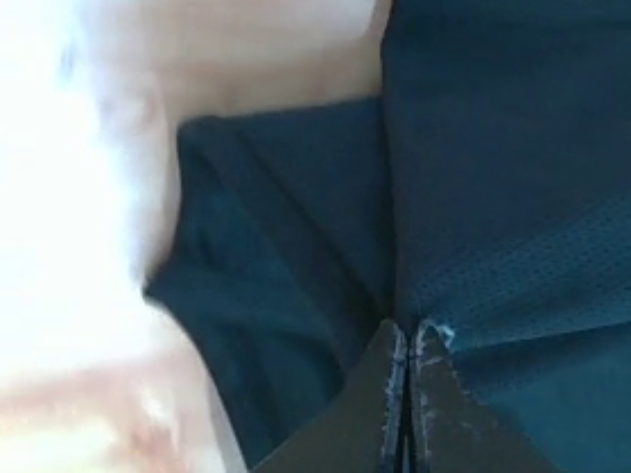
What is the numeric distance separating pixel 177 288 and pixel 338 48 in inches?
2.81

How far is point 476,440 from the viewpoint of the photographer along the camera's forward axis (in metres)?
0.10

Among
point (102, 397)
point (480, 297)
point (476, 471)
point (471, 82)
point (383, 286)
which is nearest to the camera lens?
point (476, 471)

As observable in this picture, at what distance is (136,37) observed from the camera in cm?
20.3

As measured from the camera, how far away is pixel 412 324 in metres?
0.15

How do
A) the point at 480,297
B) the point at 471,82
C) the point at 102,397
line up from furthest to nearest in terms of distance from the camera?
the point at 102,397 → the point at 471,82 → the point at 480,297

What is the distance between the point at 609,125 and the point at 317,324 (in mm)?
82

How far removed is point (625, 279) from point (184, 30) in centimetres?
11.1

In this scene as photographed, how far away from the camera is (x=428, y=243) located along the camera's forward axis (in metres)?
0.16

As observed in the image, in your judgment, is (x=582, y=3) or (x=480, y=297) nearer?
(x=480, y=297)

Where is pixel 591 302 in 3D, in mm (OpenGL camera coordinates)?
(52, -12, -163)

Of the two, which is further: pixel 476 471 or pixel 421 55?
pixel 421 55

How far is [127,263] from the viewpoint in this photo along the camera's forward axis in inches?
8.94

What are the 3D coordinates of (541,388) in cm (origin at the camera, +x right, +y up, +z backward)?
(6.8, -4.5, -25.8)

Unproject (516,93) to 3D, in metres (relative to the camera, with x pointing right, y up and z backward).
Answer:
(0.047, 0.033, -0.200)

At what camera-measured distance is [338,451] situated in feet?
0.30

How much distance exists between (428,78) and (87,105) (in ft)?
0.26

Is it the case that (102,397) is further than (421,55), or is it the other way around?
(102,397)

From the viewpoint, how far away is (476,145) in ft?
0.61

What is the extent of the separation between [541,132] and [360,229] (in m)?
0.04

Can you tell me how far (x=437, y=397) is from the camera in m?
0.11

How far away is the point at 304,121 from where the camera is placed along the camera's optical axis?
0.21 m

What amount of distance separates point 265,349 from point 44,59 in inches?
3.41
